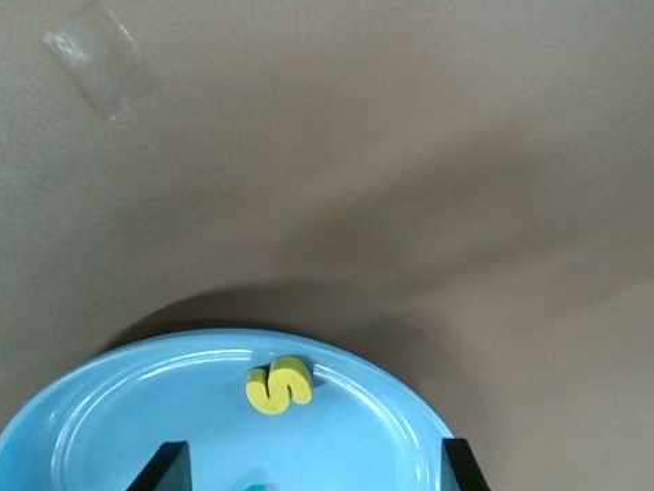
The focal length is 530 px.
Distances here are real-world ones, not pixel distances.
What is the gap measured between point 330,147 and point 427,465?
140mm

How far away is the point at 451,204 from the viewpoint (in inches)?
7.41

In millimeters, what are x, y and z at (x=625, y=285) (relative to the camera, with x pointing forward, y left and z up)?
(203, -117, -16)

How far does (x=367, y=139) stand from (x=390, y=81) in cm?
2.0

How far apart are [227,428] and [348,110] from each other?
5.35 inches

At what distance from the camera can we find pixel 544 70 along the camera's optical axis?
17.1 centimetres

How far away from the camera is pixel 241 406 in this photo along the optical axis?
214 mm

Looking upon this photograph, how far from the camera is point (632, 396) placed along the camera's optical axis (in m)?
0.225

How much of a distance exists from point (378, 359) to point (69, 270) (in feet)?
0.397

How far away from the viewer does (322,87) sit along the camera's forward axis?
0.172m

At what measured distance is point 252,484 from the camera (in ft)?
0.762

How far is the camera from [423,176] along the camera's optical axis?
0.604 feet

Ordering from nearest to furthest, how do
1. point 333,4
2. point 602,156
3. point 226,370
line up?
1. point 333,4
2. point 602,156
3. point 226,370

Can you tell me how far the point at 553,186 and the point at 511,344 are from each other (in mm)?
67

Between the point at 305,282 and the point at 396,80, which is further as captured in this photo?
the point at 305,282

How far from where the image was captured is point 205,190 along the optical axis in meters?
0.184

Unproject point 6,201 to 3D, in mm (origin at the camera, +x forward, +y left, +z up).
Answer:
(185, 109, 15)

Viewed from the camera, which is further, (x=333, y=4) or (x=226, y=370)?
(x=226, y=370)

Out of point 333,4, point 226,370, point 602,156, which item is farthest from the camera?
point 226,370

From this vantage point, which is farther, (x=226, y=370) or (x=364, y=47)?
(x=226, y=370)

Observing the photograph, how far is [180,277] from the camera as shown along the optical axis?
197 millimetres

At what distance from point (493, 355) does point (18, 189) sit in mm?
186

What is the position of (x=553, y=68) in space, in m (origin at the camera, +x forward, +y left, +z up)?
(0.170, -0.073, 0.058)
